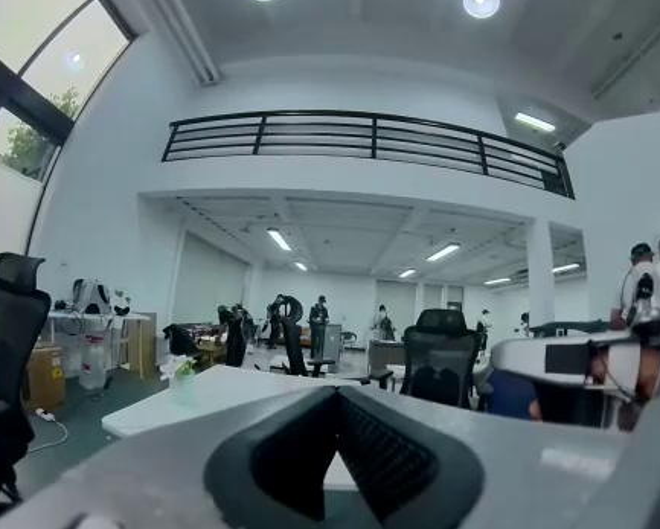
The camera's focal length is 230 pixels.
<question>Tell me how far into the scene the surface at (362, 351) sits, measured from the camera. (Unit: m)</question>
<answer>5.347</answer>
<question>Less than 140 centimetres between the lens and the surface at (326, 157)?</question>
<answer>no</answer>
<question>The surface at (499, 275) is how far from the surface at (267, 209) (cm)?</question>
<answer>557.4</answer>
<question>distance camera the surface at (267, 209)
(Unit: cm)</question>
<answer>351.3</answer>
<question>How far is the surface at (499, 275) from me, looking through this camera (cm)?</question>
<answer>504.5</answer>
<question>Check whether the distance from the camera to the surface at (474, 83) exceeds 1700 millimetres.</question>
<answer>yes</answer>
